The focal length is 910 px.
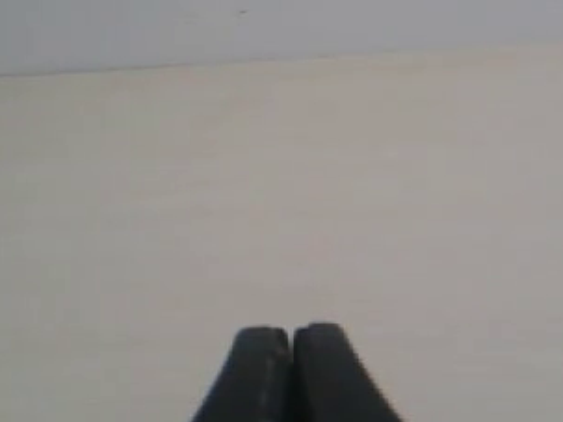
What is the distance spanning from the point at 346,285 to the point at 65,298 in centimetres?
14.8

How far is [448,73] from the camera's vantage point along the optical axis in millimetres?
670

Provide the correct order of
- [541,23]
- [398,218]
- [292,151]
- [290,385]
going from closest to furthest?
[290,385], [398,218], [292,151], [541,23]

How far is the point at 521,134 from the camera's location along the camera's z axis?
1.906 feet

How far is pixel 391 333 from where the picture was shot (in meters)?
0.43

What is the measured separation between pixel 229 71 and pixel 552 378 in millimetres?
398

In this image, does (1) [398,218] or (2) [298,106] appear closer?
(1) [398,218]

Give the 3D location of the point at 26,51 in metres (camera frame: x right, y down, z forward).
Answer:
(-0.210, -0.132, 0.748)

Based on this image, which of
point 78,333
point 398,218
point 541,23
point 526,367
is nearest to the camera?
point 526,367

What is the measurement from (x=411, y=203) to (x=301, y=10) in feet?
0.77

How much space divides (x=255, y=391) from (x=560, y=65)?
0.61 metres

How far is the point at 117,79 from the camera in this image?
73.0 cm

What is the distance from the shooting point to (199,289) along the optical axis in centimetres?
48.1

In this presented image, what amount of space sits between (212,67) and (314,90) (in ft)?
0.34

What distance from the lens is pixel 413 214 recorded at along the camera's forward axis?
515 mm

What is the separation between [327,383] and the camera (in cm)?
10.0

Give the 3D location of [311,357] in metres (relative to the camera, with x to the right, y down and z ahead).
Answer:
(0.003, 0.017, 0.107)

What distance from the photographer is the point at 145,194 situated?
1.867 feet

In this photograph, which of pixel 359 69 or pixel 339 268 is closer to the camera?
pixel 339 268

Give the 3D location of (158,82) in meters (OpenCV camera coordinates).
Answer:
(-0.097, -0.101, 0.715)

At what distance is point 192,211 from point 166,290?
7.7 cm

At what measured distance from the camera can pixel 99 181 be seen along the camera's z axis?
58.9cm

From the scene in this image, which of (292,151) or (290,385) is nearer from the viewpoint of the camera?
(290,385)
